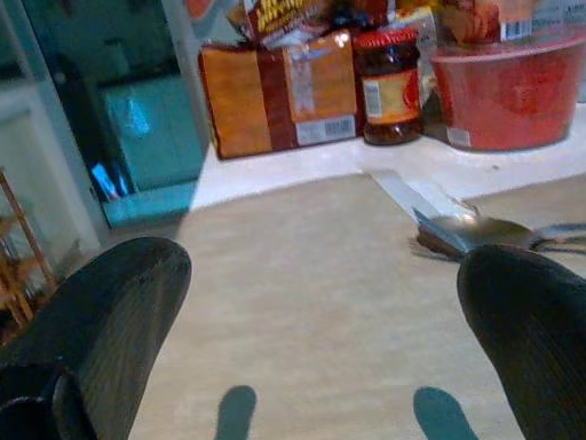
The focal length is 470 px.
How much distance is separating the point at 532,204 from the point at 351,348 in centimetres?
17.3

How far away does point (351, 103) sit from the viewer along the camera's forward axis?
499 mm

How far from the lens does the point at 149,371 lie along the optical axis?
8.9 centimetres

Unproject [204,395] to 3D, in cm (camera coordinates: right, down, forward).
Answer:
(-3.9, 7.7, 20.4)

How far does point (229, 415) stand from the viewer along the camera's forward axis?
7.53 inches

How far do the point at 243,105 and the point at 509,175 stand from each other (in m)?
0.277

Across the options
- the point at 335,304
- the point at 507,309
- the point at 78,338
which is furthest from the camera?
the point at 335,304

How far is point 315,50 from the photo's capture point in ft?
1.561

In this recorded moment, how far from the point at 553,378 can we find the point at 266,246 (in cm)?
25.6

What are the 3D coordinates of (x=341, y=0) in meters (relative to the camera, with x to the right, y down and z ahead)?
(0.049, -0.219, 0.468)

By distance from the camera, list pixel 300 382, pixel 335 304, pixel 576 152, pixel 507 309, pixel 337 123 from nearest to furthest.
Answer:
1. pixel 507 309
2. pixel 300 382
3. pixel 335 304
4. pixel 576 152
5. pixel 337 123

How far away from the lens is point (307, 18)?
47.2cm

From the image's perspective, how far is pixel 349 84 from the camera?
0.489 metres

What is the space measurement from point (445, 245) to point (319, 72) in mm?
279

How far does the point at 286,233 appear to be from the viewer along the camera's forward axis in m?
0.335

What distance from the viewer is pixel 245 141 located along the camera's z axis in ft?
1.714

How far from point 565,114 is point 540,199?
0.127m

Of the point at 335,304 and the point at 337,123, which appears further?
the point at 337,123

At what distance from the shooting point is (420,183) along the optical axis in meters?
0.375

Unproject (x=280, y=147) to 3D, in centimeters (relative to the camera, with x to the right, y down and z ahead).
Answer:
(-1.4, -8.1, 52.4)

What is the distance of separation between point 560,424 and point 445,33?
1.471ft

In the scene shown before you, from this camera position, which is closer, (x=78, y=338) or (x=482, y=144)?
(x=78, y=338)

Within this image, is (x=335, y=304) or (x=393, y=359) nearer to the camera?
(x=393, y=359)
